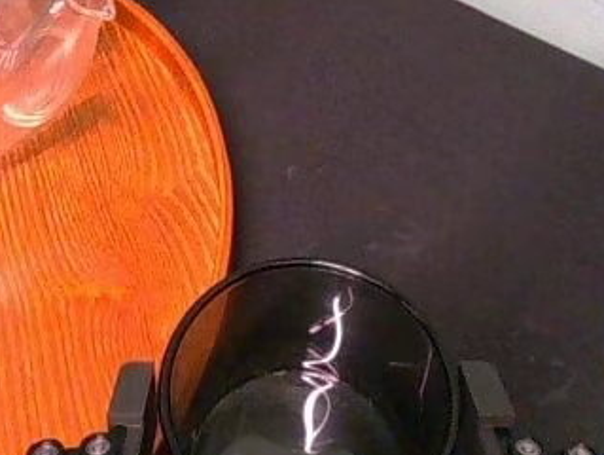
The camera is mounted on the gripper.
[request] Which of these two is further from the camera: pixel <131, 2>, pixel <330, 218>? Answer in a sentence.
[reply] Of pixel <131, 2> and pixel <330, 218>, the one sitting further away is pixel <131, 2>.
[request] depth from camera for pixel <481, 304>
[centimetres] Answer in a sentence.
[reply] Seen from the camera, pixel <481, 304> lies at a depth of 24.8 centimeters.
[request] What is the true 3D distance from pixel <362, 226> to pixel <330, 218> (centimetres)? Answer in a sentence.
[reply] The 3D distance between pixel <362, 226> and pixel <330, 218> comes to 1.2 centimeters.
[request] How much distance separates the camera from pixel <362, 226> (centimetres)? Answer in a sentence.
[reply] Pixel <362, 226> appears at a camera distance of 26.5 centimeters.
